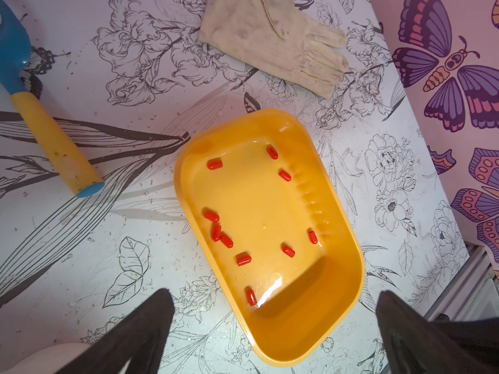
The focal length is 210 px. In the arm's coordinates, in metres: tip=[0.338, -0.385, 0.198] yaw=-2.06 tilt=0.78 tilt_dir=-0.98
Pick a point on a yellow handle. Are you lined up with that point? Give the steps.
Yellow handle: at (50, 143)
Where the gripper would land if it went straight down: (214, 256)
Gap right in the picture ≈ -0.156 m
Gap up in the picture ≈ 0.105 m
Picture right, in the arm's axes = (cos(yaw), sin(yaw)) = (cos(-2.06), sin(-2.06)) = (-0.470, -0.883)
Picture up, in the arm's axes = (-sin(yaw), cos(yaw)) = (0.883, -0.470)
Move = gap right × picture right + gap up × picture up = -0.156 × (-0.470, -0.883) + 0.105 × (0.883, -0.470) = (0.166, 0.088) m
New position = tip + move = (0.338, -0.385) + (0.166, 0.088) = (0.504, -0.297) m
Length of the move = √(0.166² + 0.088²) = 0.188 m
Lined up (within 0.02 m)? 0.188 ≥ 0.02, so no
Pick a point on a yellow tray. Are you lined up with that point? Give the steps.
Yellow tray: at (265, 201)
Where the gripper would land if it went straight down: (214, 256)
Gap right in the picture ≈ 0.067 m
Gap up in the picture ≈ 0.066 m
Picture right, in the arm's axes = (cos(yaw), sin(yaw)) = (cos(-2.06), sin(-2.06)) = (-0.470, -0.883)
Picture up, in the arm's axes = (-sin(yaw), cos(yaw)) = (0.883, -0.470)
Move = gap right × picture right + gap up × picture up = 0.067 × (-0.470, -0.883) + 0.066 × (0.883, -0.470) = (0.027, -0.090) m
New position = tip + move = (0.338, -0.385) + (0.027, -0.090) = (0.365, -0.475) m
Length of the move = √(0.027² + (-0.090)²) = 0.094 m
Lined up (within 0.02 m)? 0.094 ≥ 0.02, so no
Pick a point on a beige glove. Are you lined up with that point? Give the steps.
Beige glove: at (278, 45)
Where the gripper would land if it went straight down: (214, 256)
Gap right in the picture ≈ 0.083 m
Gap up in the picture ≈ 0.301 m
Picture right, in the arm's axes = (cos(yaw), sin(yaw)) = (cos(-2.06), sin(-2.06)) = (-0.470, -0.883)
Picture up, in the arm's axes = (-sin(yaw), cos(yaw)) = (0.883, -0.470)
Move = gap right × picture right + gap up × picture up = 0.083 × (-0.470, -0.883) + 0.301 × (0.883, -0.470) = (0.227, -0.215) m
New position = tip + move = (0.338, -0.385) + (0.227, -0.215) = (0.565, -0.600) m
Length of the move = √(0.227² + (-0.215)²) = 0.313 m
Lined up (within 0.02 m)? 0.313 ≥ 0.02, so no
